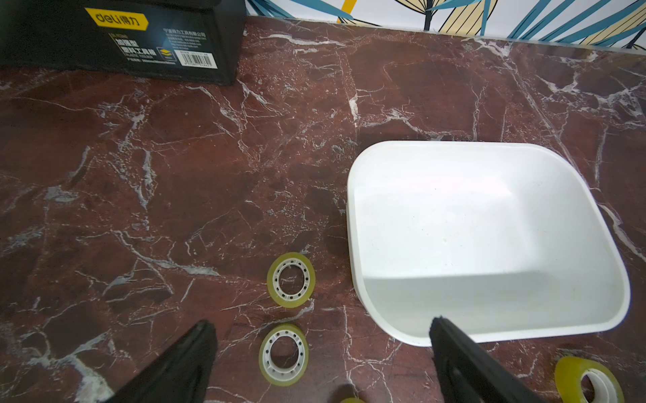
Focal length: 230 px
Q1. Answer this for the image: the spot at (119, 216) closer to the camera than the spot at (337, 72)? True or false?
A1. True.

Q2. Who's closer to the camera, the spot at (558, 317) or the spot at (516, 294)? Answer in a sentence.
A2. The nearer to the camera, of the spot at (558, 317) and the spot at (516, 294), is the spot at (558, 317).

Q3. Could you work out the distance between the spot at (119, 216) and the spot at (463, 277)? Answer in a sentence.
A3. The direct distance between the spot at (119, 216) and the spot at (463, 277) works out to 14.5 inches.

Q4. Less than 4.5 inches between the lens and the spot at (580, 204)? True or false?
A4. False.

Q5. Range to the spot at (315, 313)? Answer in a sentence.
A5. The spot at (315, 313) has a depth from the camera of 8.8 inches.

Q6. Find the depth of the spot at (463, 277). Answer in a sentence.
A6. From the viewpoint of this photo, the spot at (463, 277) is 9.7 inches away.

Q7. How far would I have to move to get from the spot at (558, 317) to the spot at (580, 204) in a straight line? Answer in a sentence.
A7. The vector from the spot at (558, 317) to the spot at (580, 204) has a length of 4.3 inches.

